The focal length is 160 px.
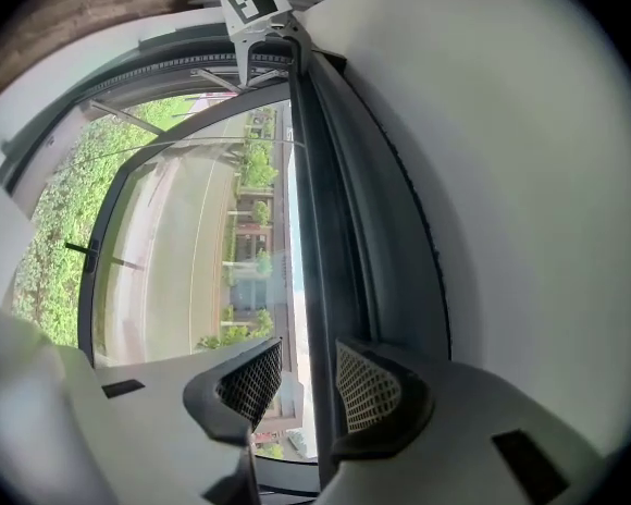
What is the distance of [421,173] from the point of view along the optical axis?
7.05 inches

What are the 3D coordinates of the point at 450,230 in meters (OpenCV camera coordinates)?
(0.144, -0.024, 0.148)

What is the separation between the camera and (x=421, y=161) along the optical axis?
0.176 m

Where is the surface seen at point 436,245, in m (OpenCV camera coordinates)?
(0.137, -0.009, 0.164)

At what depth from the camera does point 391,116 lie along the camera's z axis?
21.2 cm

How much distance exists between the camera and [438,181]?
15.7 centimetres

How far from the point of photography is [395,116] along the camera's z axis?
20.4cm

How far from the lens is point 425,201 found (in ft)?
0.579

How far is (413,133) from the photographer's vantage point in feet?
0.587

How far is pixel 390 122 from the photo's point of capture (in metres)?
0.217

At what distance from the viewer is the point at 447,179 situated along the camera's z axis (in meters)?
0.146
